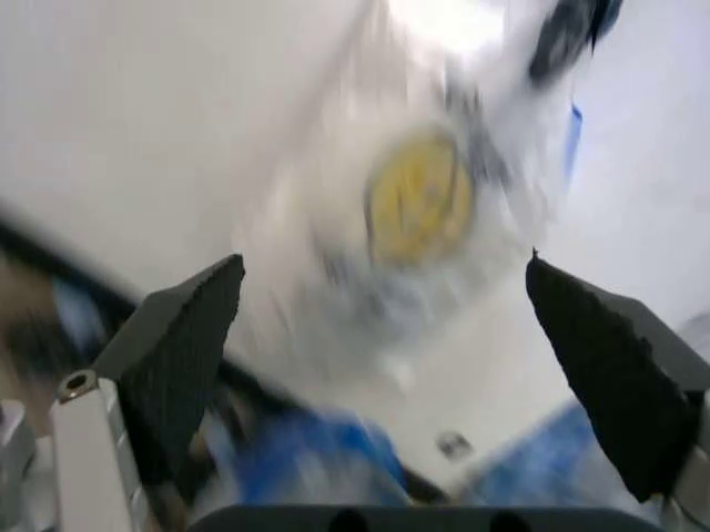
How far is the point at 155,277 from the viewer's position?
0.454 metres

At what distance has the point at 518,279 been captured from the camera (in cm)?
51.8

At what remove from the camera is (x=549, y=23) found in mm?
319

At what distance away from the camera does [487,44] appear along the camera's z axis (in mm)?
317

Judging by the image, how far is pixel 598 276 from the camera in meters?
0.534

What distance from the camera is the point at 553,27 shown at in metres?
0.320

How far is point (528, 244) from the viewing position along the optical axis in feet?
1.502

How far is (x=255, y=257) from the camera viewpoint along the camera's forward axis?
0.402 metres
